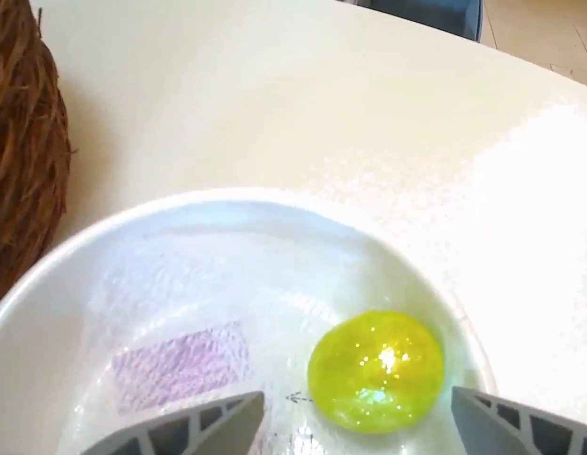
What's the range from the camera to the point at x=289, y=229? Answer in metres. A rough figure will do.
roughly 0.15 metres
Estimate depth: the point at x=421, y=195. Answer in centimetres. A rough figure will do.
roughly 21 centimetres
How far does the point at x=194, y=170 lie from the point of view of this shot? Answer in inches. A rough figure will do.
roughly 9 inches
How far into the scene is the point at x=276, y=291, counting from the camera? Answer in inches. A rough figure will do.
roughly 6 inches
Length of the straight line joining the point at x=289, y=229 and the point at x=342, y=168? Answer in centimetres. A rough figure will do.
roughly 9 centimetres
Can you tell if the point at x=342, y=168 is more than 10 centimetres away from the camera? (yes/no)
yes
